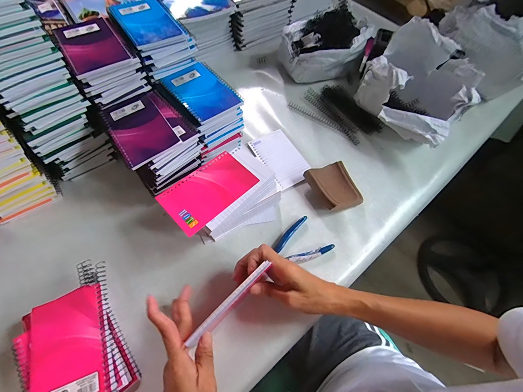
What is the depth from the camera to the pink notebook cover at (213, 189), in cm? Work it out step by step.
Opposite edges: (172, 218), (240, 162)
Actual size across the view ≈ 12.8 cm
Apparent size = √((240 − 172)² + (218 − 162)²) = 88 px
Focal length ≈ 260 px
Depth = focal length × actual size ÷ apparent size = 260 × 12.8 ÷ 88 = 37.8 cm
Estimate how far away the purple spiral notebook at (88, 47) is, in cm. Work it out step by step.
Opposite edges: (63, 55), (117, 35)
Actual size across the view ≈ 8.8 cm
Apparent size = √((117 − 63)² + (55 − 35)²) = 58 px
Depth = focal length × actual size ÷ apparent size = 260 × 8.8 ÷ 58 = 39.4 cm
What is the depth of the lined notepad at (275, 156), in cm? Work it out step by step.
Opposite edges: (262, 135), (299, 182)
Actual size across the view ≈ 11.9 cm
Apparent size = √((299 − 262)² + (182 − 135)²) = 60 px
Depth = focal length × actual size ÷ apparent size = 260 × 11.9 ÷ 60 = 51.6 cm
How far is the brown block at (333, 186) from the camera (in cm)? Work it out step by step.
Opposite edges: (321, 167), (346, 209)
Actual size across the view ≈ 8.9 cm
Apparent size = √((346 − 321)² + (209 − 167)²) = 49 px
Depth = focal length × actual size ÷ apparent size = 260 × 8.9 ÷ 49 = 47.2 cm
